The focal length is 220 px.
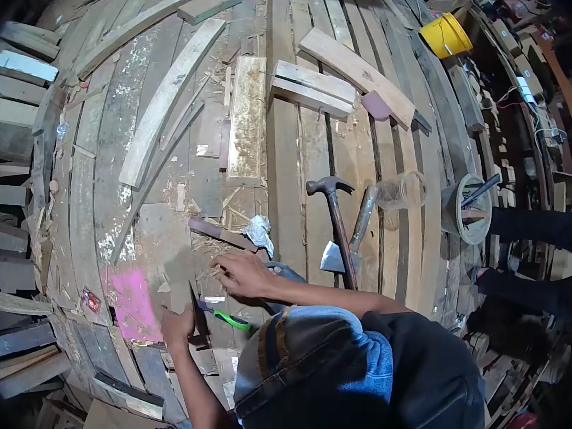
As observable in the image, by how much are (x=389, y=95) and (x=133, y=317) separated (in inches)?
46.41

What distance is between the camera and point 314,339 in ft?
0.480

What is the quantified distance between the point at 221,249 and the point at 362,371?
573mm

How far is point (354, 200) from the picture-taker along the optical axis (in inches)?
23.75

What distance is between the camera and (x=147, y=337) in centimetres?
58.4

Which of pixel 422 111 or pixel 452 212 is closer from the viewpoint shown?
pixel 452 212

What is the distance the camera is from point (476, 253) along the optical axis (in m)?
0.748

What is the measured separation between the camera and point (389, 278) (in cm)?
62.5

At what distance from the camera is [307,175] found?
575 millimetres

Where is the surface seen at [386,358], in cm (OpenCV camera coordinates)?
(8.3, 12.0, 14.0)

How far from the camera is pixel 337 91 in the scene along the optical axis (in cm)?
53.9

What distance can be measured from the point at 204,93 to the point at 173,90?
10.9 cm

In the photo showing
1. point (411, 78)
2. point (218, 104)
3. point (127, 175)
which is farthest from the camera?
point (411, 78)

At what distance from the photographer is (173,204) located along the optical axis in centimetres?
61.4

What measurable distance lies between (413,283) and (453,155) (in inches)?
26.05

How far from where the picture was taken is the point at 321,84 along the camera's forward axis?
530 mm

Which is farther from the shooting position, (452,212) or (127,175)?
(452,212)

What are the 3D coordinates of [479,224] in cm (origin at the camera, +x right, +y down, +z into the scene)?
(85.2, 4.7, 68.7)

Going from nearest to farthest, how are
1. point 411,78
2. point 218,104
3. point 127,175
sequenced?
1. point 127,175
2. point 218,104
3. point 411,78

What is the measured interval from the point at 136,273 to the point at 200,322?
268mm

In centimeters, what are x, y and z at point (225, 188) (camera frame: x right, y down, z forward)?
(-18.4, -7.8, 64.6)

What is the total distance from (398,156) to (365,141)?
5.90 inches

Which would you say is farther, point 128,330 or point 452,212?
point 452,212
